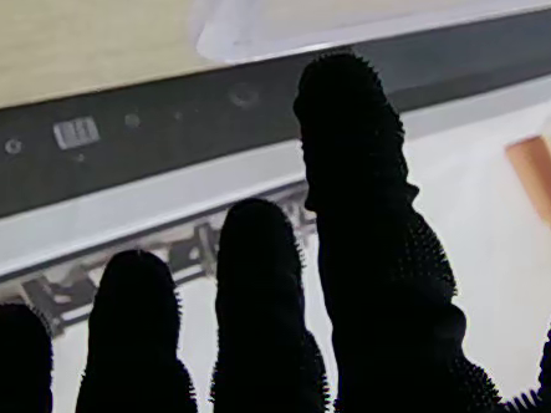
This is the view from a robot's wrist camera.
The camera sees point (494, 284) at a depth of 0.582 metres.
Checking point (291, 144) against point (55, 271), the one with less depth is point (55, 271).
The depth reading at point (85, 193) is 0.448 metres.
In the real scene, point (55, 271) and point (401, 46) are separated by 0.345 metres, point to point.
